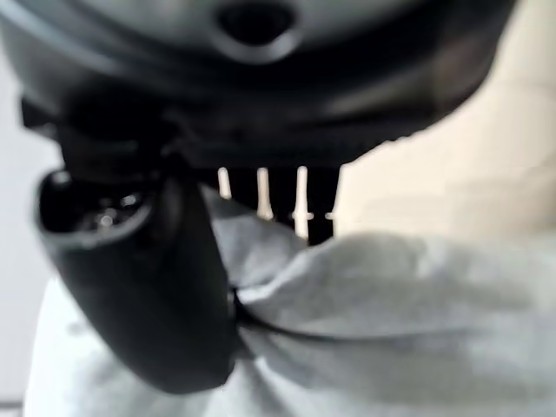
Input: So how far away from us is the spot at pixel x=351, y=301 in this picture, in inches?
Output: 4.8
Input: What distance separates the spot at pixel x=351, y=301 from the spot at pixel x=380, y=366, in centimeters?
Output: 3.4
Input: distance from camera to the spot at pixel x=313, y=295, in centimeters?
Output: 11.9
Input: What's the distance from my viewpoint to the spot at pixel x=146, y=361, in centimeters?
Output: 7.9
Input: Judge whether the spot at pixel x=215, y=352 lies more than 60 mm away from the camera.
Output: Yes
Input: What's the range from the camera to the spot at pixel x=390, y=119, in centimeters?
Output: 5.8
